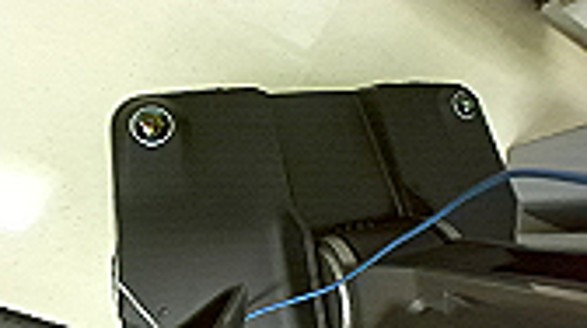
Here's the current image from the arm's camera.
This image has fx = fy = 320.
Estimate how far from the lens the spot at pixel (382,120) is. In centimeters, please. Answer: 53.6
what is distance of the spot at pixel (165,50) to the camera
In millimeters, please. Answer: 747
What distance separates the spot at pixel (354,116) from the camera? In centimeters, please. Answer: 56.9
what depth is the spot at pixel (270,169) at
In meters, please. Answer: 0.448
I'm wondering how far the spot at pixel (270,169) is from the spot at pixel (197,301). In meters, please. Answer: 0.191
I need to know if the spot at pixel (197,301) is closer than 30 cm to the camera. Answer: No.
